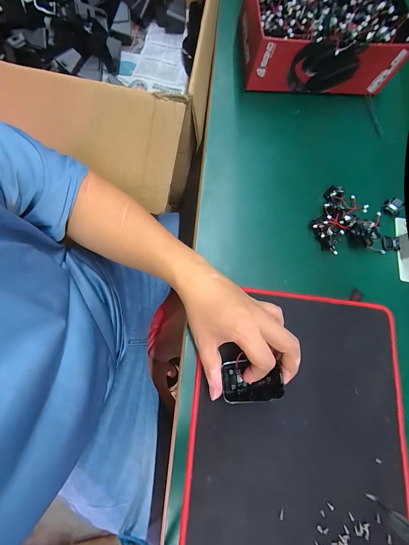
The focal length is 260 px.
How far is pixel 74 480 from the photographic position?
1.384 ft

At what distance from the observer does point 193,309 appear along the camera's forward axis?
0.314 meters

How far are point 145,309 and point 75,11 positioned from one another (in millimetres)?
600

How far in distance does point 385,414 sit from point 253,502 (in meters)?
0.192

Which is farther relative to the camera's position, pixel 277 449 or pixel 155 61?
pixel 155 61

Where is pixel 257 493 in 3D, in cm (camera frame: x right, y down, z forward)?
(5.9, 25.7, 34.7)

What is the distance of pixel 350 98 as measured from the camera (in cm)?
43.4

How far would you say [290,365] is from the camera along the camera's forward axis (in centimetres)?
30.9

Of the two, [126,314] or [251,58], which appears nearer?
[251,58]

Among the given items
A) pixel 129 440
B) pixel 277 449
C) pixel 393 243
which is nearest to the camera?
pixel 277 449

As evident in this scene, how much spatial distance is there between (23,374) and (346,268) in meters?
0.410

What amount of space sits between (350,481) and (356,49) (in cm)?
56.2

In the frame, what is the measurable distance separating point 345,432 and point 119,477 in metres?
0.332

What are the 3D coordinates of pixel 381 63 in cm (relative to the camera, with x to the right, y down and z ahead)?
(26.6, -32.0, 37.5)

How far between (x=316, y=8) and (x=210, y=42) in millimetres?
162

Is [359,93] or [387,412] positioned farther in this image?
[359,93]

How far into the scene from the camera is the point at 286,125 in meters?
0.424

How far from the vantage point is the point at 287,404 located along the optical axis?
0.364 m

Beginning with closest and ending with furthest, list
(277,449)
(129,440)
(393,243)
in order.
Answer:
(277,449) < (393,243) < (129,440)

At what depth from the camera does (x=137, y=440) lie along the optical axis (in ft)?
1.496

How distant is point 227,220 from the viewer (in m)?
0.403

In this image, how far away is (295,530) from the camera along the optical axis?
0.342 meters

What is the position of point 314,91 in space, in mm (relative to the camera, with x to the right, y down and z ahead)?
(188, -316, 425)
